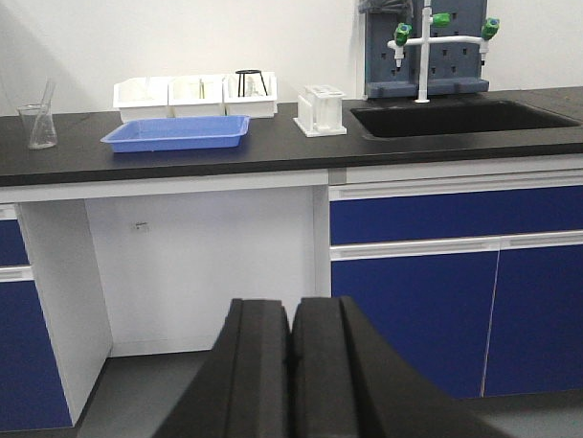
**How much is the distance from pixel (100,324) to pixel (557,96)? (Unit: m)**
Just about 1.599 m.

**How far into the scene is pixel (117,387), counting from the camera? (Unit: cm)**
Approximately 149.1 cm.

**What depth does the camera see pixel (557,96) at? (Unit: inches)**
It's about 60.1 in away.

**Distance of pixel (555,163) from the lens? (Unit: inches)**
Around 40.5 in.

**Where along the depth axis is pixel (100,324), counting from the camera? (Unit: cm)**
It's about 145.8 cm away.

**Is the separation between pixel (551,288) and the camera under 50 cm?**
no

